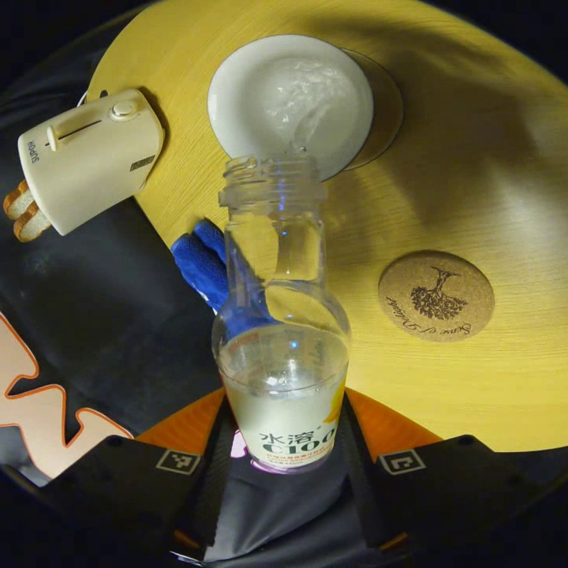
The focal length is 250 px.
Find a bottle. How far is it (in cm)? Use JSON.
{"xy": [279, 332], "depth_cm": 9.0}
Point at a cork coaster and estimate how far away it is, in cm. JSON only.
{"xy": [437, 300], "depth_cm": 16.9}
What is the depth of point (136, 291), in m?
0.37
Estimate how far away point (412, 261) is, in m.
0.16
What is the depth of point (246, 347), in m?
0.09
